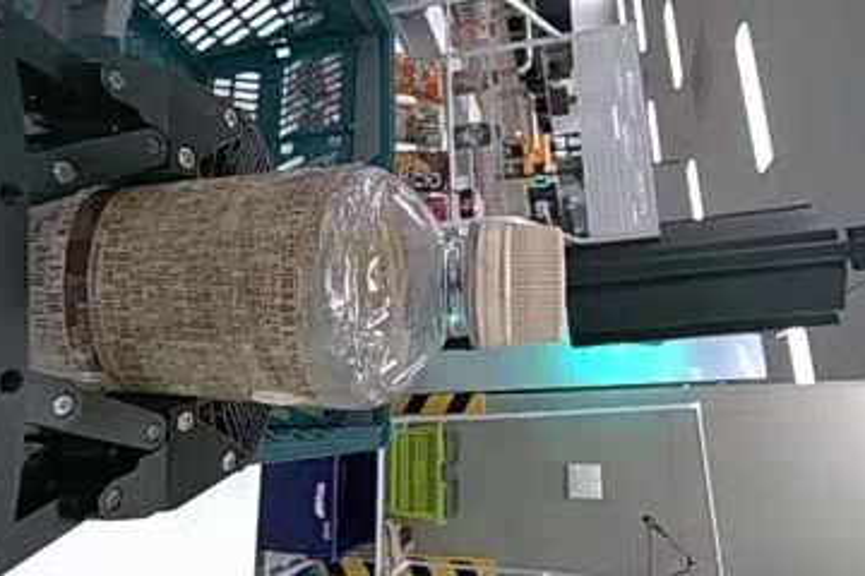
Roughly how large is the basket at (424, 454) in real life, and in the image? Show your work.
True span ≈ 30.8 cm
Edge pixels: (422, 428), (422, 519)
Span in pixels = 519 - 428 = 91 px
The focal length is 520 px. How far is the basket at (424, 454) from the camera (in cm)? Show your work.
Depth = focal length · true span / span in pixels = 520 · 30.8 / 91 = 176.0 cm
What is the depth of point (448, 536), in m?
2.07
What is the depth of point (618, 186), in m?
1.53
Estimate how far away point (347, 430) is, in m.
0.39
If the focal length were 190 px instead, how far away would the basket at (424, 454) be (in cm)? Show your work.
Depth = focal length · true span / span in pixels = 190 · 30.8 / 91 = 64.3 cm
